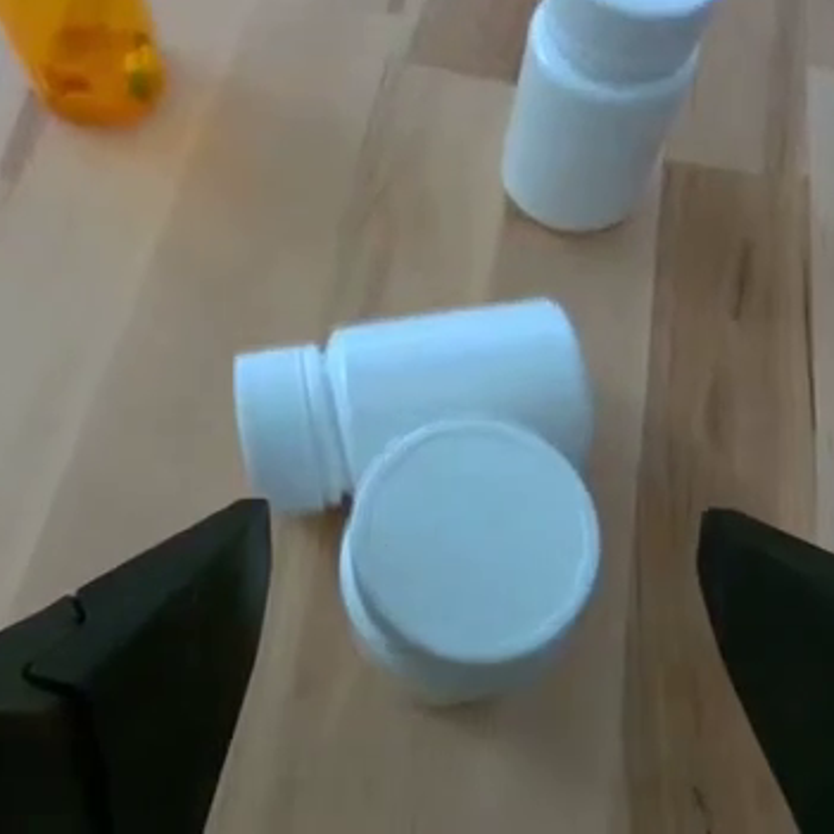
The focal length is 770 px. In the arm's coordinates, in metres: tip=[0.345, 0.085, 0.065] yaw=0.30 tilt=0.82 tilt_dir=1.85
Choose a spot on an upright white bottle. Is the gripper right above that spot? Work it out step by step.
Upright white bottle: pixel (471, 569)
Spot straight below the gripper: (499, 547)
Offset right in the picture ~ -0.004 m
Offset up in the picture ~ -0.004 m
Picture right, in the arm's axes = (cos(yaw), sin(yaw)) = (cos(0.30), sin(0.30)) = (0.955, 0.296)
Picture up, in the arm's axes = (-sin(yaw), cos(yaw)) = (-0.296, 0.955)
Move = offset right * picture right + offset up * picture up = -0.004 * (0.955, 0.296) + (-0.004) * (-0.296, 0.955) = (-0.003, -0.005) m
New position = tip + move = (0.345, 0.085) + (-0.003, -0.005) = (0.342, 0.080) m
Length of the move = sqrt((-0.003)**2 + (-0.005)**2) = 0.006 m
Lined up (within 0.02 m)? 0.006 < 0.02, so yes
